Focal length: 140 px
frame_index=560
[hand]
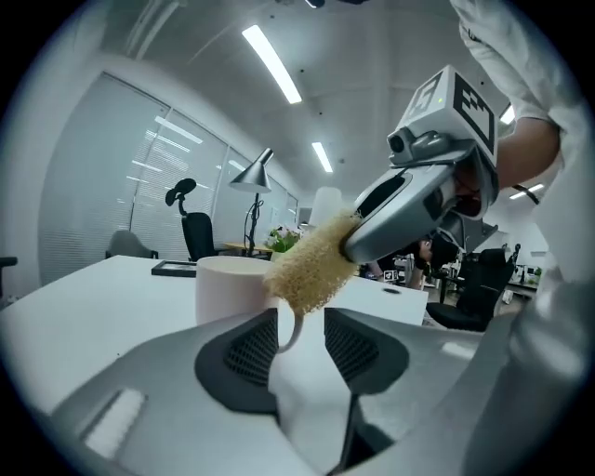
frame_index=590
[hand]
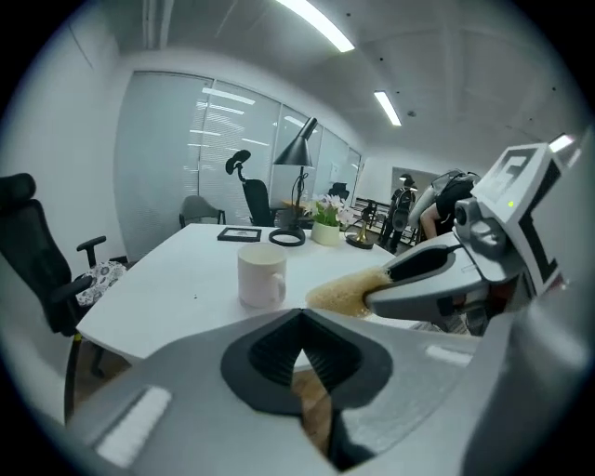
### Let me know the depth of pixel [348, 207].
0.52 m.

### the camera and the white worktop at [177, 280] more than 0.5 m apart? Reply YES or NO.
NO.

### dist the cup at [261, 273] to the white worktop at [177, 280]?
0.21 m.

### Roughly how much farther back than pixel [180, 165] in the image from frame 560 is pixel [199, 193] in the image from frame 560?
0.33 m.

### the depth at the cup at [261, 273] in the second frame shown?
0.20 m.

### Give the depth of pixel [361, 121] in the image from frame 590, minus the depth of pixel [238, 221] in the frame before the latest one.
0.43 m.

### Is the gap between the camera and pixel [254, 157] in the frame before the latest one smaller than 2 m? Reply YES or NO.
NO.

